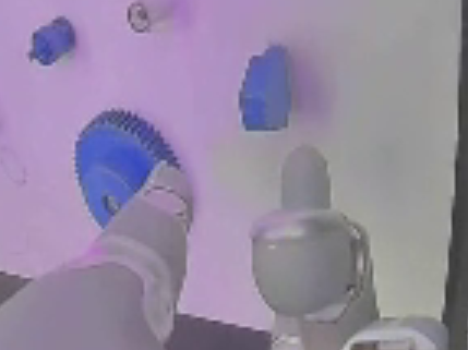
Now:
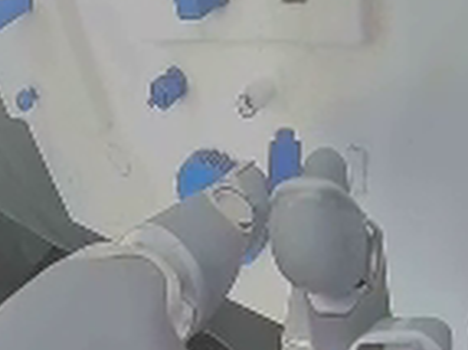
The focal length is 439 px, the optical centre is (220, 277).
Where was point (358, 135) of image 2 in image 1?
[276, 29]
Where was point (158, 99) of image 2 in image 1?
[41, 52]
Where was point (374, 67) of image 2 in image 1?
out of view
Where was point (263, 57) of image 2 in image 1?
out of view
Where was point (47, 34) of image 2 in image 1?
out of view
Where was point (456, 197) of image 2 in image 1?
[404, 64]
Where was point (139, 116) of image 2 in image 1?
[26, 97]
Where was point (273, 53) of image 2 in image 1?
out of view
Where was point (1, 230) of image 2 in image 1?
out of view
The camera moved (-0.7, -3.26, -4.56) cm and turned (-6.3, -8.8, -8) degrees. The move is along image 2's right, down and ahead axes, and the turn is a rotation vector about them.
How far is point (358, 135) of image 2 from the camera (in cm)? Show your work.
In image 1: (276, 29)
Lens distortion: too large to triangulate
Estimated depth ≈ 17.2 cm
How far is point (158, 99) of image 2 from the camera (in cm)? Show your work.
In image 1: (41, 52)
Lens distortion: too large to triangulate
Estimated depth ≈ 21.6 cm
